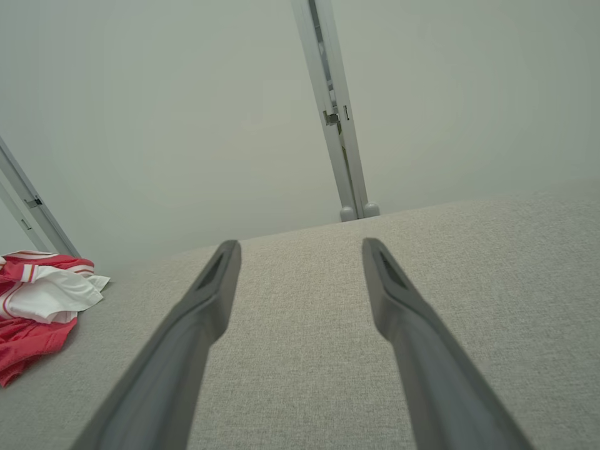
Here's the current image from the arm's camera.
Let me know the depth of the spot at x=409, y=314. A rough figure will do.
8cm
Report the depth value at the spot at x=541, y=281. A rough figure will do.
29cm
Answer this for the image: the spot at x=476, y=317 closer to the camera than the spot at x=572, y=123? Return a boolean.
true
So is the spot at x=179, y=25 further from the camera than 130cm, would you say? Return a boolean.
false
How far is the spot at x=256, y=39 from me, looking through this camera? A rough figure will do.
70cm
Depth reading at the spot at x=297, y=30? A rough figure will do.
68cm
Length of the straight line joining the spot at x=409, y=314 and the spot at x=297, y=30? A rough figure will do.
75cm
